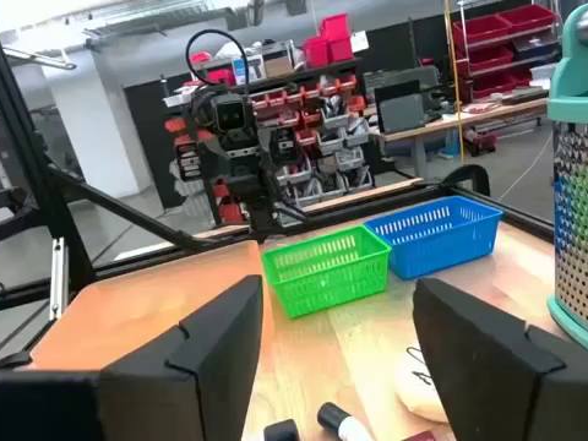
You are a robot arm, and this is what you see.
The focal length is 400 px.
Input: How far back from the lens is pixel (141, 308)? In centimeters, please. Just the number.
Output: 55
Input: Which sits in front relative to the camera, pixel (538, 156) or pixel (229, 90)?
Output: pixel (229, 90)
Input: Tell which is farther away: pixel (395, 384) or pixel (94, 52).
Output: pixel (94, 52)
Input: dist pixel (497, 60) to pixel (94, 52)? In centimeters, please. Just the number.
Output: 442
Input: Compute the depth of pixel (34, 83) in camera coordinates. In centimeters, please. Just the number.
Output: 446
Input: What's the camera depth reading for pixel (497, 60)? In centimeters, please. Just the number.
Output: 414
Input: Tell me the distance between pixel (141, 308) and pixel (538, 156). In centimeters, please. Just the number.
Output: 395
Input: In the actual world, pixel (229, 90) is how far from pixel (395, 384)? In centimeters, please. Just the number.
Output: 50
